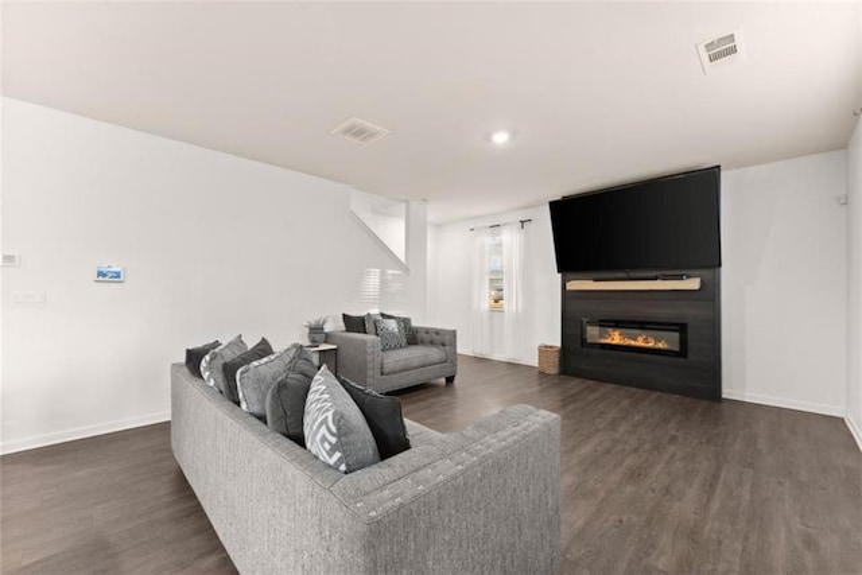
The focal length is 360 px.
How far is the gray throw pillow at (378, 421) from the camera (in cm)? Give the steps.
Endpoints: (342, 376), (386, 459)
Actual span ≈ 31.6 cm
Span in pixels = √((386 - 342)² + (459 - 376)²) = 94 px
Depth = focal length × actual span / span in pixels = 360 × 31.6 / 94 = 121.0 cm
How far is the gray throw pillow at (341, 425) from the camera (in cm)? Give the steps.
Endpoints: (321, 366), (370, 465)
Actual span ≈ 32.8 cm
Span in pixels = √((370 - 321)² + (465 - 366)²) = 110 px
Depth = focal length × actual span / span in pixels = 360 × 32.8 / 110 = 107.3 cm
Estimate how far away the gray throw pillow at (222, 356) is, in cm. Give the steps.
Endpoints: (240, 334), (213, 388)
Actual span ≈ 31.7 cm
Span in pixels = √((240 - 213)² + (388 - 334)²) = 60 px
Depth = focal length × actual span / span in pixels = 360 × 31.7 / 60 = 190.2 cm
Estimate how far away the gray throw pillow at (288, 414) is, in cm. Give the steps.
Endpoints: (298, 373), (291, 441)
Actual span ≈ 24.0 cm
Span in pixels = √((298 - 291)² + (441 - 373)²) = 68 px
Depth = focal length × actual span / span in pixels = 360 × 24.0 / 68 = 127.1 cm
